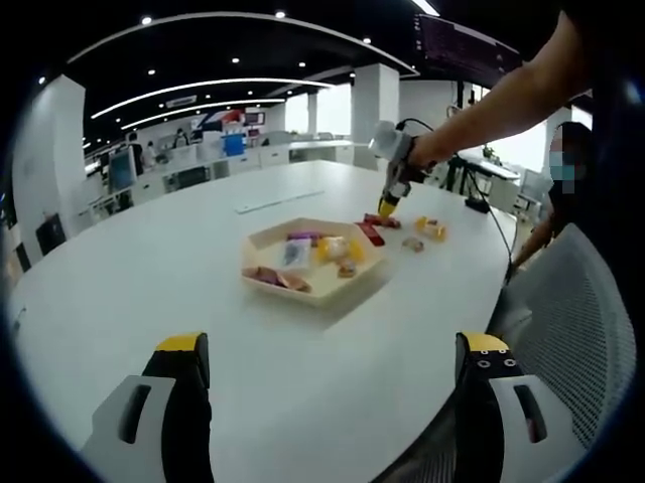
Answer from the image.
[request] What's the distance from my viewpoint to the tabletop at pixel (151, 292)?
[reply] 0.256 m.
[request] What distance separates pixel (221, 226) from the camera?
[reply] 0.468 m.
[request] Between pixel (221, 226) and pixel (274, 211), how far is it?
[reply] 0.147 m.
